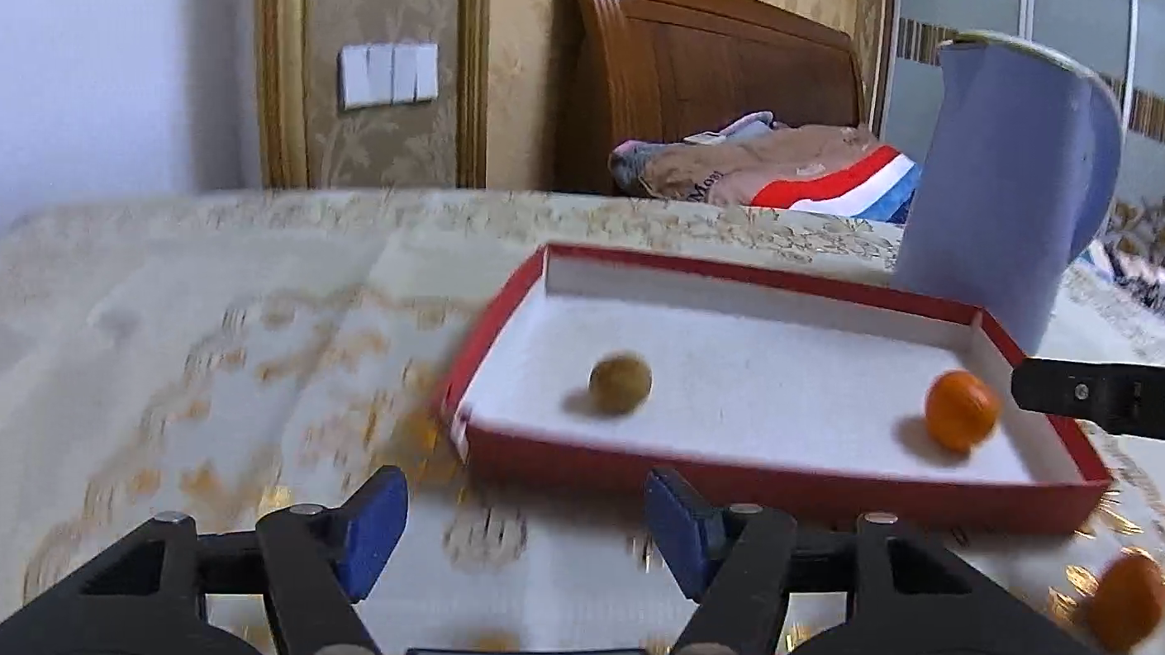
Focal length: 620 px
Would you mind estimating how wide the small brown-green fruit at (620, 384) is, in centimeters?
Approximately 3.1 cm
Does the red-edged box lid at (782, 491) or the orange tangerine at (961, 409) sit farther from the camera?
The orange tangerine
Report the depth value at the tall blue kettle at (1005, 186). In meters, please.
Approximately 0.339 m
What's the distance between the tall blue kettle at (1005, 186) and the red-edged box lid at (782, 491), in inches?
Approximately 12.6 in
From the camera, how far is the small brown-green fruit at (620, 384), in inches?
Approximately 11.3 in
